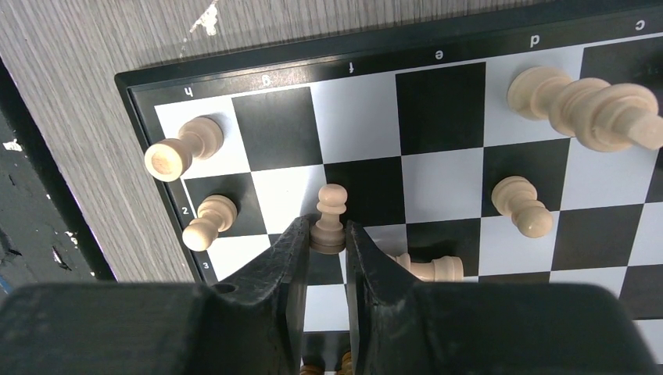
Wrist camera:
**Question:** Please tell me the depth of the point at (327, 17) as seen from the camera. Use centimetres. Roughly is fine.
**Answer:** Close to 13 cm.

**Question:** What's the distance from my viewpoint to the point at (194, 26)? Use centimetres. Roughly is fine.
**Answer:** The depth is 14 cm.

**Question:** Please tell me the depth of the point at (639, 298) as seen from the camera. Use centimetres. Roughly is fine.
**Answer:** I'd estimate 16 cm.

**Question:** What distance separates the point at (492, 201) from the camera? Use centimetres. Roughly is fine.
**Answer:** I'd say 14 cm.

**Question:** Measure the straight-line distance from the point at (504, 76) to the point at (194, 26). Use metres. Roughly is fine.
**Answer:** It's about 0.12 m.

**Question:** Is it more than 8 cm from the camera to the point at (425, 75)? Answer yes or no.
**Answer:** Yes

